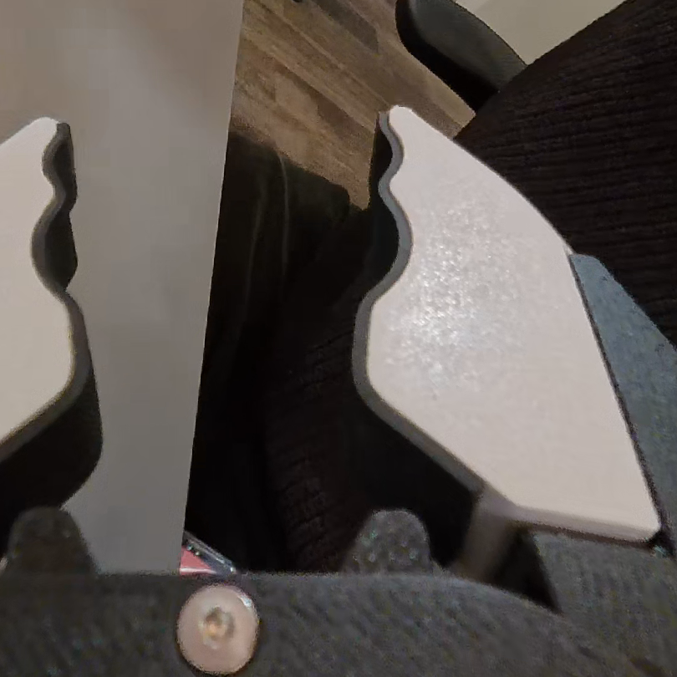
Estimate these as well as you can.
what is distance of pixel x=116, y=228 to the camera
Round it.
19 cm or so.
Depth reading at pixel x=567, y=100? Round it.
Maybe 29 cm.
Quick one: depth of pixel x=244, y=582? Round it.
About 6 cm from the camera.
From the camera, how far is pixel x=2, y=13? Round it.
That's 18 cm.
